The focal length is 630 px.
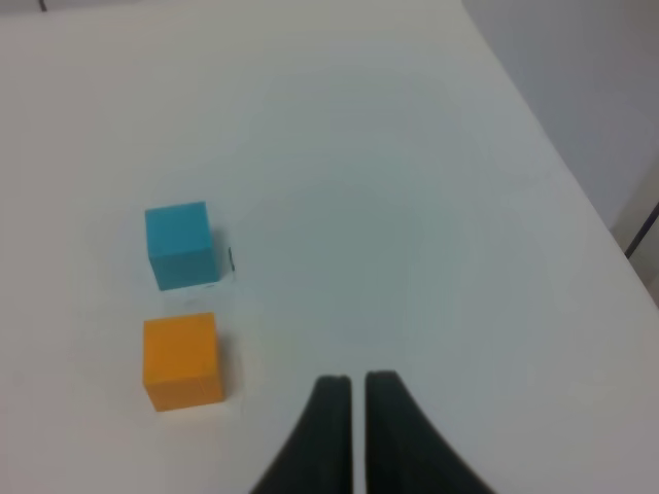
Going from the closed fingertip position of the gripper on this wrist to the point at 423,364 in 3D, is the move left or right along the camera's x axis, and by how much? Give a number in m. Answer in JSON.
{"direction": "right", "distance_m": 0.056}

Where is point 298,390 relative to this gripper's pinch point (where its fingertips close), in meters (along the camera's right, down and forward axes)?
(-0.023, 0.057, 0.264)

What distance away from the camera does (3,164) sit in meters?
0.502

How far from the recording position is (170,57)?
1.974 ft

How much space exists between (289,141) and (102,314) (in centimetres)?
21.1

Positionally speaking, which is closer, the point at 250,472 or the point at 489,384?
the point at 250,472

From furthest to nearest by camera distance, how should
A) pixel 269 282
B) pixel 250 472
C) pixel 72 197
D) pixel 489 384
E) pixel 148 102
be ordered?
pixel 148 102
pixel 72 197
pixel 269 282
pixel 489 384
pixel 250 472

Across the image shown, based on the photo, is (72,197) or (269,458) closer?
(269,458)

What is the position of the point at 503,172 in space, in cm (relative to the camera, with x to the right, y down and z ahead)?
(13.9, -6.2, 51.3)

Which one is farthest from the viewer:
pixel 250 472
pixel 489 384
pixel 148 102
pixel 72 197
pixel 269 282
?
pixel 148 102

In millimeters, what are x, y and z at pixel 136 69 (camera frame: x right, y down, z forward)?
(-181, -166, 587)

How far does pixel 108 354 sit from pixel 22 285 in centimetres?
8.7

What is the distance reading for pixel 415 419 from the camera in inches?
3.83

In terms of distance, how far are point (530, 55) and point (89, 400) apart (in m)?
0.516

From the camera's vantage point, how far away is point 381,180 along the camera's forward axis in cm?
50.3

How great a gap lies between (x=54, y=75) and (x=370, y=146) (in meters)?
0.298

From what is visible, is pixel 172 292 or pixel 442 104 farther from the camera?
pixel 442 104

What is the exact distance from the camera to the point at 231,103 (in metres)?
0.560

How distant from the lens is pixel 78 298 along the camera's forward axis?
422 mm

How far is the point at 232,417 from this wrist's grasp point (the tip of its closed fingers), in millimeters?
269

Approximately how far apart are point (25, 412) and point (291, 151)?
10.80 inches

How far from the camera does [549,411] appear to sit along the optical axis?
0.380 metres

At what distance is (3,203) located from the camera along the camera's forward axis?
1.558 ft

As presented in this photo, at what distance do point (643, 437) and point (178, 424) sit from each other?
27.2 centimetres

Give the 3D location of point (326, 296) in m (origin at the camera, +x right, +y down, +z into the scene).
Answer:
(-0.003, 0.034, 0.429)

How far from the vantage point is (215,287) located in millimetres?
432

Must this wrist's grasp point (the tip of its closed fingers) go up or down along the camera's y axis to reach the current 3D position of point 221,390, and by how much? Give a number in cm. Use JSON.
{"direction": "down", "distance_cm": 5.4}
